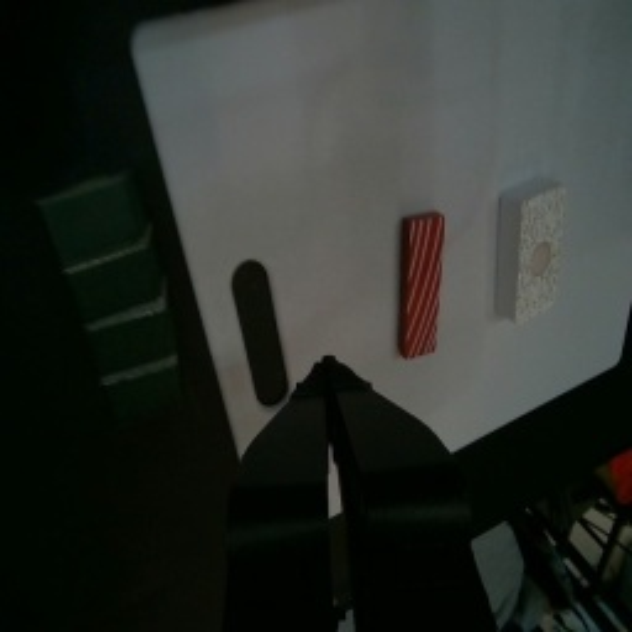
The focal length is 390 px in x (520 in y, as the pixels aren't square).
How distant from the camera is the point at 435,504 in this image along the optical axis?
0.235ft

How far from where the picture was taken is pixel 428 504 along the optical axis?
0.235ft

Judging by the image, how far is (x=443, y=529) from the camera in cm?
7.1

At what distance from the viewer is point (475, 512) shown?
71mm
